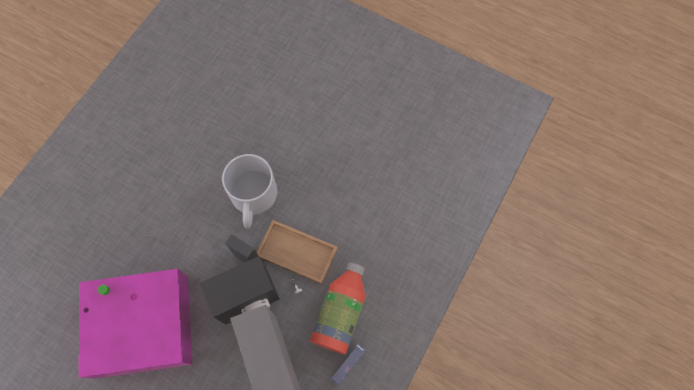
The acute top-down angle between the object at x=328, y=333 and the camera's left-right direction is 70 deg.
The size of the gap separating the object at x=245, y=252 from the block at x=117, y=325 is 3.4 inches.
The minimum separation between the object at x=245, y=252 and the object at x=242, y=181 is 1.1 inches.
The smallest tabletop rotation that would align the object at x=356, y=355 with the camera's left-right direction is 51 deg.
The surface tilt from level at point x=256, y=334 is 0 deg.
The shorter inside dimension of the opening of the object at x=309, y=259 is 2.3 inches.
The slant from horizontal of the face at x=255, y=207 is 90 deg.
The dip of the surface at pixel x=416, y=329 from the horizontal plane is 0 deg.
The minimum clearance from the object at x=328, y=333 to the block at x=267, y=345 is 1.6 inches.
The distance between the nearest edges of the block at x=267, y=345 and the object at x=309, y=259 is 3.1 inches.
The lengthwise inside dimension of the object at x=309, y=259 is 4.5 inches.
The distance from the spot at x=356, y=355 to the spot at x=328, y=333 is 2.3 inches.
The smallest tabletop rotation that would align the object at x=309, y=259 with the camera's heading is 68 deg.
